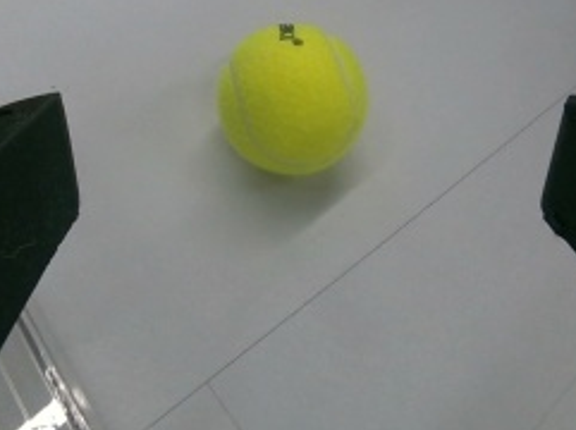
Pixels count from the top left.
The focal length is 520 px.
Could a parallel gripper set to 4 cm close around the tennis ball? No
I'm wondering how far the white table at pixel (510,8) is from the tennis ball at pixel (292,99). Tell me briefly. 22.0 cm or so.
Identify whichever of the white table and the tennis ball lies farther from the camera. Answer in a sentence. The white table sits farther back.
